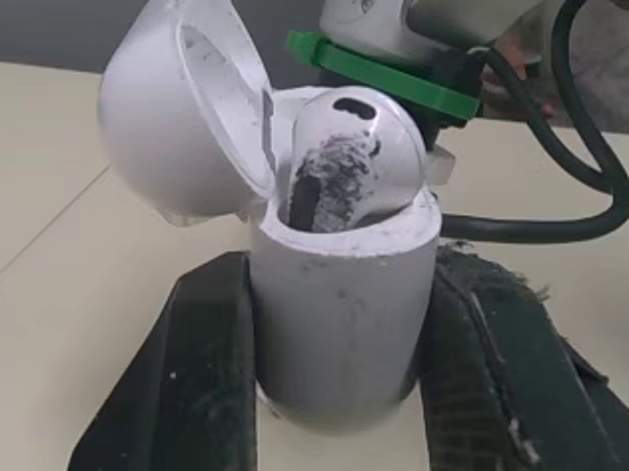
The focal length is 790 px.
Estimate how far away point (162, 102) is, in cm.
7.4
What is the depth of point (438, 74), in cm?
25.4
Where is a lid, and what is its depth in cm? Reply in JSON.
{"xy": [184, 96], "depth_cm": 7.4}
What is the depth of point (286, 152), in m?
0.084
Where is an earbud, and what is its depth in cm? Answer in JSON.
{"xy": [358, 166], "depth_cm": 8.1}
